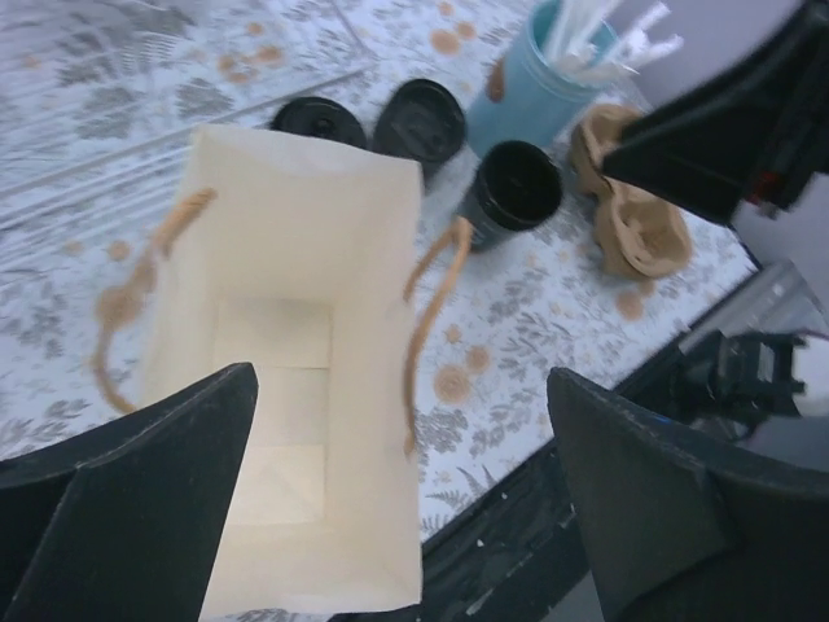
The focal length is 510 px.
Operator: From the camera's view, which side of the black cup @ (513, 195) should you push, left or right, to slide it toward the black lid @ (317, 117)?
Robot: right
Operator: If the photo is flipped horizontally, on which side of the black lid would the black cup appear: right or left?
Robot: left
